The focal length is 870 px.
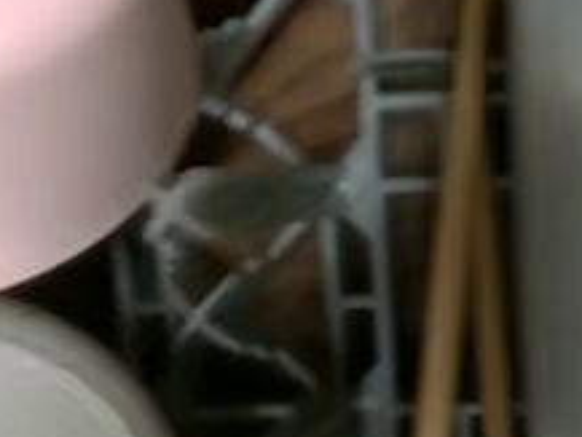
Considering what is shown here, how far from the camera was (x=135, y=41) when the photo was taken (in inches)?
6.06

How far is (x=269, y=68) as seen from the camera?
224 millimetres

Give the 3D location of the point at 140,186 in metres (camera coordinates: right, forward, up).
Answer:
(-0.026, 0.169, 0.005)

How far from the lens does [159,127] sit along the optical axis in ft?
0.553

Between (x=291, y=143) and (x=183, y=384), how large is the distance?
0.064 metres

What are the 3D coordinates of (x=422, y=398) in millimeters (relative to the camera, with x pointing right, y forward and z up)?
(31, 204, -43)

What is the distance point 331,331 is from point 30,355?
7.4cm

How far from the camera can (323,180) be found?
206 mm

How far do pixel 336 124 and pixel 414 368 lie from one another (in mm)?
63

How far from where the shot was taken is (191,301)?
8.52 inches

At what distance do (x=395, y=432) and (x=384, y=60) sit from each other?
8.9cm

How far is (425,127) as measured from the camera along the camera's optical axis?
0.674 feet

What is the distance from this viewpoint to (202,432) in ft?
0.724

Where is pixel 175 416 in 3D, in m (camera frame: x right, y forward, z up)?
(-0.027, 0.220, -0.049)

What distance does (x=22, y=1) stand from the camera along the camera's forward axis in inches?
5.43

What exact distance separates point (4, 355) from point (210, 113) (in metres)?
0.083

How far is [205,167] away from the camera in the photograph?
22.3 cm
